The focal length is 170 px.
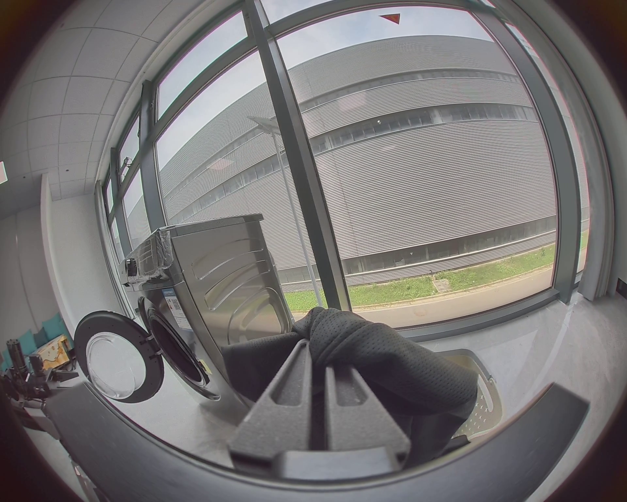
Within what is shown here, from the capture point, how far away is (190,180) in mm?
1099

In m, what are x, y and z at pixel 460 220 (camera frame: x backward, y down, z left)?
(-0.644, -0.145, -0.692)

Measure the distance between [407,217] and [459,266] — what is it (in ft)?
1.272

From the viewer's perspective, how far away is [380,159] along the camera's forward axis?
2.287 feet

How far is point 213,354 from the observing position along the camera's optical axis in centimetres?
33.7

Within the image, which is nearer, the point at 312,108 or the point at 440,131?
the point at 440,131

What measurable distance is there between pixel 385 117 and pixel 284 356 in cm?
93.8

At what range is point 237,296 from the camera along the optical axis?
1.510 ft

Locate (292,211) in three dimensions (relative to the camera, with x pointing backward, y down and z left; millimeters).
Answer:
(-878, -208, 113)

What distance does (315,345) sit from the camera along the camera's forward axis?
0.247 ft

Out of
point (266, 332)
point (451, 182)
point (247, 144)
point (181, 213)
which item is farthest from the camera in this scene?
point (181, 213)

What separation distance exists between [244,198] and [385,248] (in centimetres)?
84.9

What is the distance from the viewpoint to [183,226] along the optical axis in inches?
13.41

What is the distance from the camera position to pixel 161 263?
0.922ft

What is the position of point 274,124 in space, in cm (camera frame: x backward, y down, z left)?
(-79.3, -70.2, 22.0)

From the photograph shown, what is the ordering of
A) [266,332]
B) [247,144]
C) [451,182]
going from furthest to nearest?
[247,144] > [451,182] > [266,332]

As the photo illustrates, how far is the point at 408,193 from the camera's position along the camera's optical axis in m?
0.695

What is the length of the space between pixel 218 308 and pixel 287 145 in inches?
26.46

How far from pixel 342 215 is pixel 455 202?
1.827 feet

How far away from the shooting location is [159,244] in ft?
0.925

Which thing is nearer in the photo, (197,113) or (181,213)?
(197,113)

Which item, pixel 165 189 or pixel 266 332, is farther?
pixel 165 189

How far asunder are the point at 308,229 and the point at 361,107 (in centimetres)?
64.2
